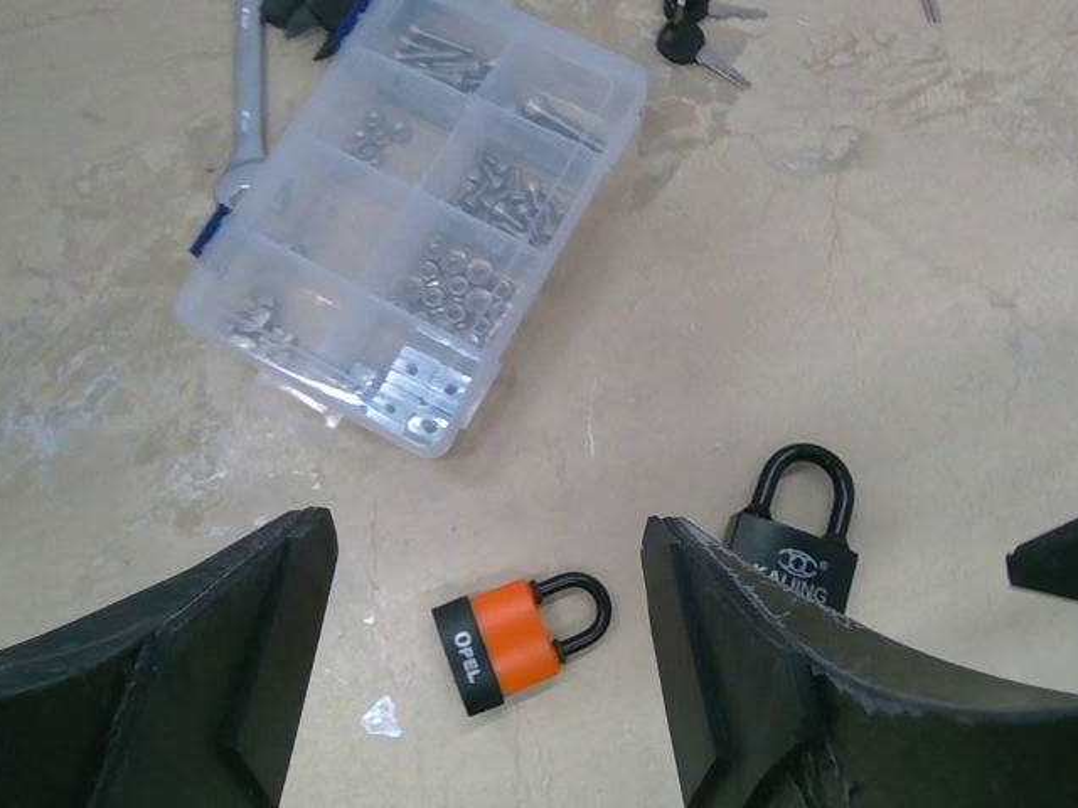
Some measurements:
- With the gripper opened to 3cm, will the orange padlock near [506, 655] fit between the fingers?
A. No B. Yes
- A. No
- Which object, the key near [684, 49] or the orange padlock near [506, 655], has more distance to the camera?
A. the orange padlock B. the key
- B. the key
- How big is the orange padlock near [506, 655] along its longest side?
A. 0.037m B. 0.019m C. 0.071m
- C. 0.071m
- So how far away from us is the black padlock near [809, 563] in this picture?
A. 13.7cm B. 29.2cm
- B. 29.2cm
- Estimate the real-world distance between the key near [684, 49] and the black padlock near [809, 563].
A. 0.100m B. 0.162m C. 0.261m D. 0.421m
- C. 0.261m
